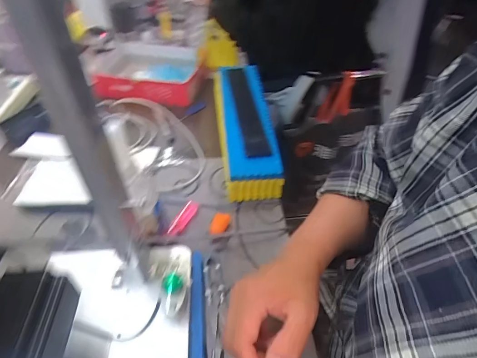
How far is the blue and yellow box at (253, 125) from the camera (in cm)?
59.9
